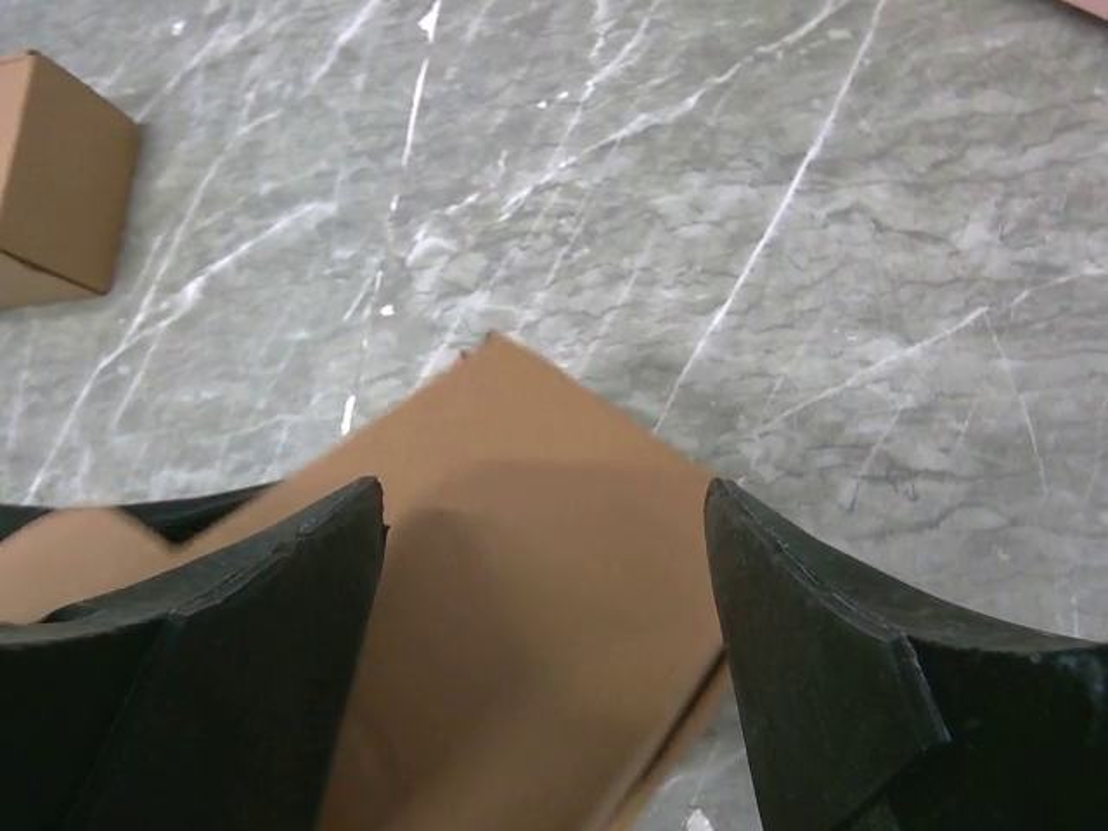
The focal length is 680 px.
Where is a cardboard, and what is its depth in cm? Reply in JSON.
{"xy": [66, 142], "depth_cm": 35.5}
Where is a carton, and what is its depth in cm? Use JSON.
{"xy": [541, 667], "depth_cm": 14.7}
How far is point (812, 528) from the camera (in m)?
0.244
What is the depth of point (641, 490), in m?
0.172
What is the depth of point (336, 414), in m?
0.313
